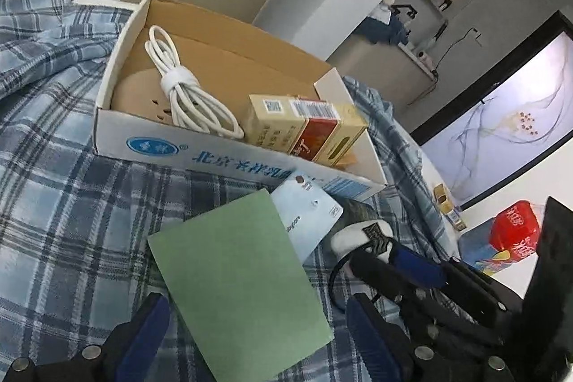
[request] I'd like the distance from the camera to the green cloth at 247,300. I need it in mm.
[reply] From the viewpoint of this photo, the green cloth at 247,300 is 136mm away.
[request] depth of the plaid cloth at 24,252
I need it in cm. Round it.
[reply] The plaid cloth at 24,252 has a depth from the camera of 10cm.
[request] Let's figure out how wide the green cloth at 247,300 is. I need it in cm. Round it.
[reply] The green cloth at 247,300 is approximately 7cm in width.
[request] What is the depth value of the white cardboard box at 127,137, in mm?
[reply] Relative to the camera, the white cardboard box at 127,137 sits at a depth of 137mm.
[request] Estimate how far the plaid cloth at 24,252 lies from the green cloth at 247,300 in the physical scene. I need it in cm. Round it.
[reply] distance from the green cloth at 247,300 to the plaid cloth at 24,252 is roughly 12cm
